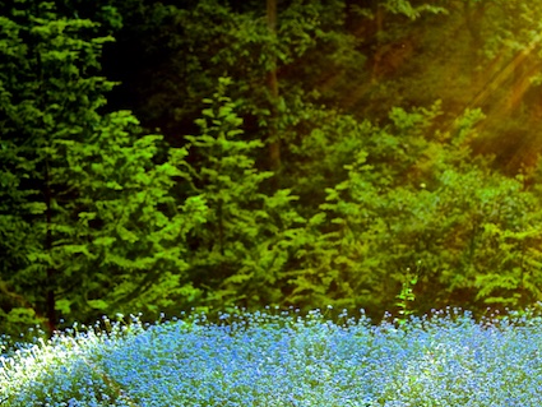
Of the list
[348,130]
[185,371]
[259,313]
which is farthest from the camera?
[348,130]

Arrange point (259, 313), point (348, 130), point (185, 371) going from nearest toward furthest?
1. point (185, 371)
2. point (259, 313)
3. point (348, 130)

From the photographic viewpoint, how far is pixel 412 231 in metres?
11.2

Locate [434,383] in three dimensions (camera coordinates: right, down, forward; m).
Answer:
(1.05, 1.15, 6.62)

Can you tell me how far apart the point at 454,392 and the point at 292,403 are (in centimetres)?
105

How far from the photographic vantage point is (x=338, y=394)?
647 centimetres

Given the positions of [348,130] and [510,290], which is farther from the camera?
[348,130]

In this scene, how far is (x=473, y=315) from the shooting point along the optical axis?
10714 mm

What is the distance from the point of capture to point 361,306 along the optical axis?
1098 cm

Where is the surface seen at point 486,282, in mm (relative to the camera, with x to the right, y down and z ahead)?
(2265, 831, 10856)

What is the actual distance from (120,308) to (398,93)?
9.11 metres

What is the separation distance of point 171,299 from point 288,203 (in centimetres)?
412

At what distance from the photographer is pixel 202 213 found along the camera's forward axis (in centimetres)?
1197

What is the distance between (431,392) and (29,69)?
656 cm

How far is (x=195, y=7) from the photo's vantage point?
54.4 ft

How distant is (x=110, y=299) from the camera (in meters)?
11.2

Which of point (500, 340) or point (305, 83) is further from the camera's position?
point (305, 83)

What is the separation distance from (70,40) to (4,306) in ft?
9.73

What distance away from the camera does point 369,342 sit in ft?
26.6

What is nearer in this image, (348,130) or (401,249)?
(401,249)

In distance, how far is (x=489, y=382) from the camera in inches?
260

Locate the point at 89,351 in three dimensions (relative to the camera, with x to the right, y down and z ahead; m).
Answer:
(-1.42, 1.16, 8.21)

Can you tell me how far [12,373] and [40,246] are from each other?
136 inches
